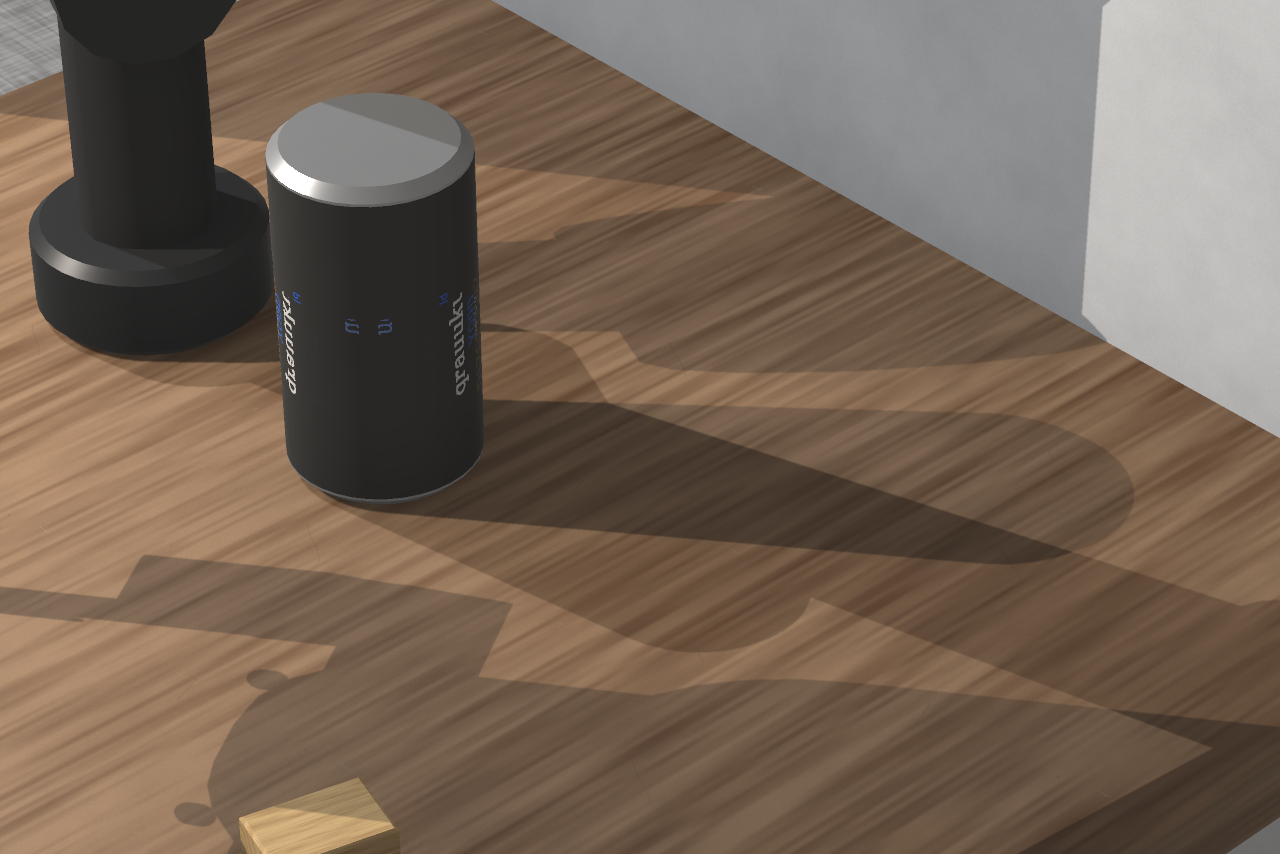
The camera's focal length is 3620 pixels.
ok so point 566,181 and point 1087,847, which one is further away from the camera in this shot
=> point 566,181
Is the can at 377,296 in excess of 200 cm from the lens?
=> No
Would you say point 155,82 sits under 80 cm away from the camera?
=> No
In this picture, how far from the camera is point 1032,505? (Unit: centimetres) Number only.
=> 119.0
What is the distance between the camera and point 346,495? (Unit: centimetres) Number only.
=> 118.6
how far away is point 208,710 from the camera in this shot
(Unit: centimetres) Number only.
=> 110.5
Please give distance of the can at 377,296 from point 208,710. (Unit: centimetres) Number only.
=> 14.1
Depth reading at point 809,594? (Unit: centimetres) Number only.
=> 115.1
